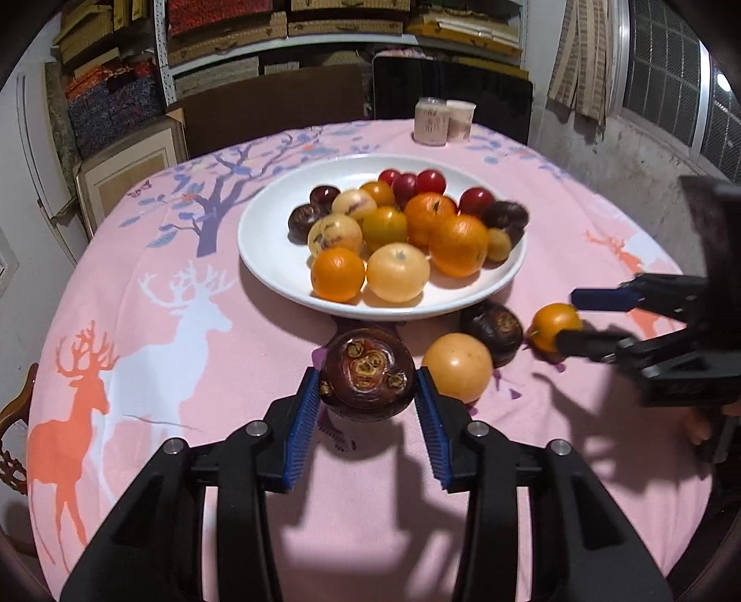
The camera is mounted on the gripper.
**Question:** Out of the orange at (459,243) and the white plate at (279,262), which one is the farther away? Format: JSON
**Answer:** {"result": "white plate"}

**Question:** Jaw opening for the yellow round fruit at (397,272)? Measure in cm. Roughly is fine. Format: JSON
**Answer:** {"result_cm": 4}

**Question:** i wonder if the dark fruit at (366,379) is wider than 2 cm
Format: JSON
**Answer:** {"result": true}

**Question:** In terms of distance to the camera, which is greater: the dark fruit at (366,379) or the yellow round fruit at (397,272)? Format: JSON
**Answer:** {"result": "yellow round fruit"}

